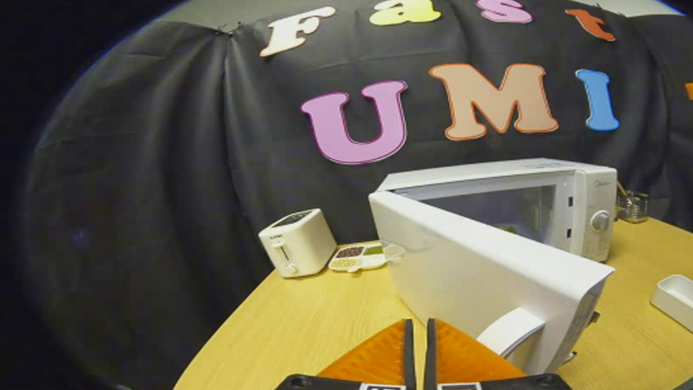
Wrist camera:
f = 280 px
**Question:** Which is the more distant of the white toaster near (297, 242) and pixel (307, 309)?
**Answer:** the white toaster near (297, 242)

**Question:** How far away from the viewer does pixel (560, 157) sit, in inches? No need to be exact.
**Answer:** about 24 inches

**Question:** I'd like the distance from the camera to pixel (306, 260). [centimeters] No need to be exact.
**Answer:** about 61 centimeters

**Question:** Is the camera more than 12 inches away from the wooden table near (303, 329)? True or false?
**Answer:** true

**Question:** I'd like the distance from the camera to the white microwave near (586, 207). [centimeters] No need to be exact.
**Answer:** about 31 centimeters

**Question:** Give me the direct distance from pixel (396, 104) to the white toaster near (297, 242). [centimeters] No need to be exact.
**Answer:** about 48 centimeters

